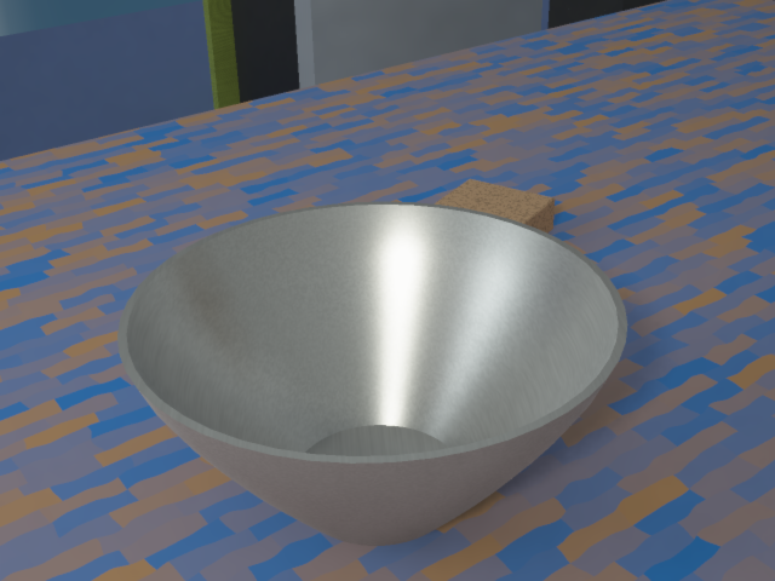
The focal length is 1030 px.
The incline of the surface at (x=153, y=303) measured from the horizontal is 69 deg.
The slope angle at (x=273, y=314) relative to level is 56 deg.
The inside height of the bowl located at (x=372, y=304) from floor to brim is 9 cm.
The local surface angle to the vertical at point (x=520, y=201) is 90 deg.
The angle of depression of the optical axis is 29 deg.
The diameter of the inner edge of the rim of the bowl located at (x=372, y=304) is 20 cm.
